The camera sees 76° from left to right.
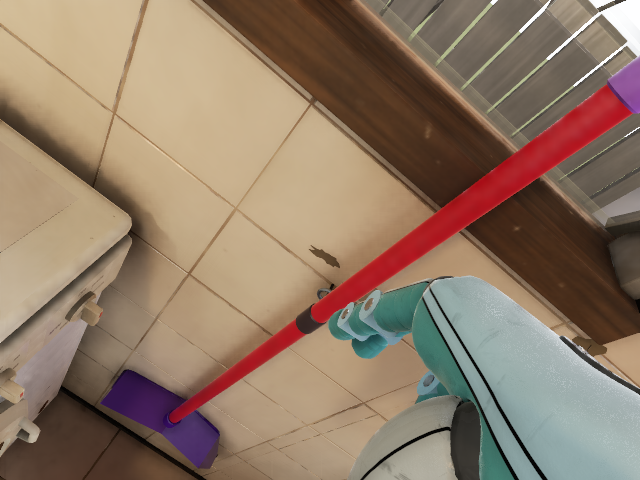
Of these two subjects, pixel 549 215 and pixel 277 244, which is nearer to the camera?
pixel 549 215

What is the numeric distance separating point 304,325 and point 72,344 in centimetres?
48.0

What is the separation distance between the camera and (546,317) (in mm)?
374

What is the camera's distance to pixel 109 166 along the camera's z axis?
17.75 inches

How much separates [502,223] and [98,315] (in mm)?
414

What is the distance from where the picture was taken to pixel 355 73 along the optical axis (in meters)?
0.287

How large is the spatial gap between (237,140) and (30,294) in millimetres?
226

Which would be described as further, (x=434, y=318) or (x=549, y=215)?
(x=549, y=215)

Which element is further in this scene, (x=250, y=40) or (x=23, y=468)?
(x=23, y=468)

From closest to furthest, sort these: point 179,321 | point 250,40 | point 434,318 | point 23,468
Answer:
point 434,318
point 250,40
point 179,321
point 23,468

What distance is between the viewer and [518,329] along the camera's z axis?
10.0cm

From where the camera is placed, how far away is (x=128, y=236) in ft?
1.547

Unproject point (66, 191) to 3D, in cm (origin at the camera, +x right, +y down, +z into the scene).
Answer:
(-26.3, -5.0, 42.2)

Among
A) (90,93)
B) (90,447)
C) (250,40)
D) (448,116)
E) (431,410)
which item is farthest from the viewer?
(90,447)

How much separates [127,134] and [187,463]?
0.922m

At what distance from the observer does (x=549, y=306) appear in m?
0.365

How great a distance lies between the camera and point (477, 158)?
30.7 centimetres

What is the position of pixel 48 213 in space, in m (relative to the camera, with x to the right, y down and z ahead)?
(-0.267, -0.026, 0.400)

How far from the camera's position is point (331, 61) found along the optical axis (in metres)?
0.287

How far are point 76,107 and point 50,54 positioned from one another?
0.166 feet

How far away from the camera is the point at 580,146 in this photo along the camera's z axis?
0.229 m

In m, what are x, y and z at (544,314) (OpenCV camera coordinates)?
(0.206, 0.068, 0.373)

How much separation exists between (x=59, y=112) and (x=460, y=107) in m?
0.402
